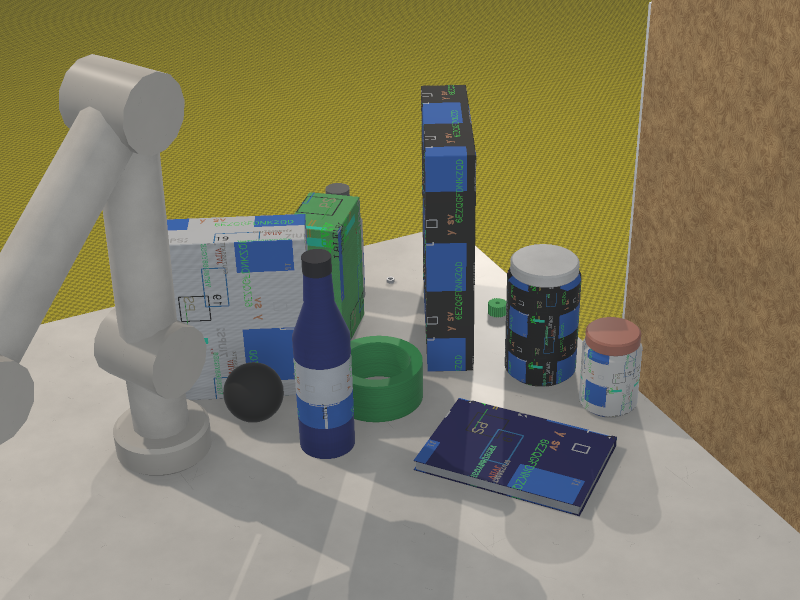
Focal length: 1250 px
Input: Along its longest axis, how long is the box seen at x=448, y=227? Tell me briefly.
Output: Lengthwise, the box seen at x=448, y=227 comes in at around 0.34 metres.
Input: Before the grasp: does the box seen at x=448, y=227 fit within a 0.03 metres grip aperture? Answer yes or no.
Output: no
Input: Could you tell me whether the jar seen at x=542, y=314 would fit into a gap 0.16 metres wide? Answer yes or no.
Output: yes
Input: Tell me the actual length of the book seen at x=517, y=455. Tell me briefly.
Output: End to end, the book seen at x=517, y=455 spans about 0.18 metres.
